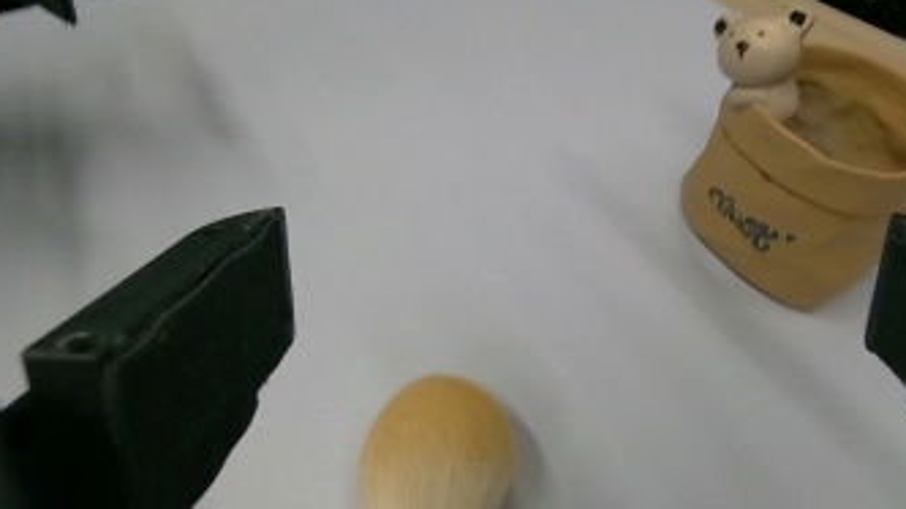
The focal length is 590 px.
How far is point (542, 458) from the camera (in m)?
0.196
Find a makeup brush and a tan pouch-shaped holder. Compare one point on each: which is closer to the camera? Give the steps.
Makeup brush: pixel (436, 464), depth: about 16.6 cm
Tan pouch-shaped holder: pixel (798, 186), depth: about 19.7 cm
Comparison: 16.6 < 19.7
Closer: makeup brush
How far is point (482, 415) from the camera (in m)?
0.180
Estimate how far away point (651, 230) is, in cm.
26.4
